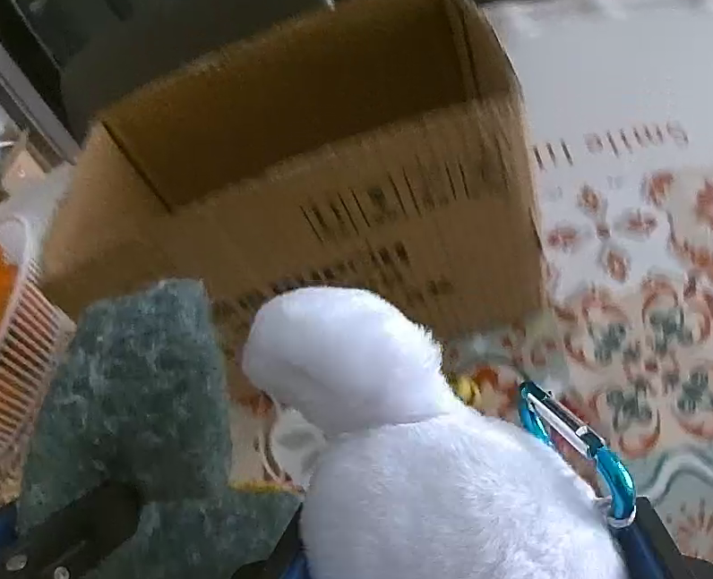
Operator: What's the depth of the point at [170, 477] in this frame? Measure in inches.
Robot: 5.8 inches
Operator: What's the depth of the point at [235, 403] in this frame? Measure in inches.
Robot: 13.4 inches
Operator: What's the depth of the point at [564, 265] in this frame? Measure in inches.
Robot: 12.5 inches
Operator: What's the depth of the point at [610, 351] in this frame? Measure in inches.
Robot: 10.9 inches
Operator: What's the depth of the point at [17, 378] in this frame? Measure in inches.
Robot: 15.7 inches
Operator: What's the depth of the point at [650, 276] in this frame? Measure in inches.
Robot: 11.5 inches
